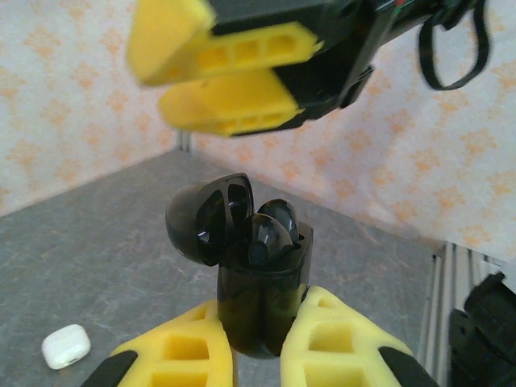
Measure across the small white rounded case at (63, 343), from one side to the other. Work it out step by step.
Actual span ≈ 4.5 cm
Edge pixels: (57, 330), (74, 363)
Span in the image = √((74 - 57)² + (363 - 330)²) = 37 px
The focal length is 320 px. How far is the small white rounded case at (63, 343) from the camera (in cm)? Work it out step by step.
Depth = focal length × actual span / span in the image = 320 × 4.5 / 37 = 38.9 cm
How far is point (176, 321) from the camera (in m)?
0.075
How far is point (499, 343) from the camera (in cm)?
34.4
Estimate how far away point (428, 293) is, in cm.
54.6
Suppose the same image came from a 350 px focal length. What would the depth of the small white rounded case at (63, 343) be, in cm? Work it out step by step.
Depth = focal length × actual span / span in the image = 350 × 4.5 / 37 = 42.6 cm
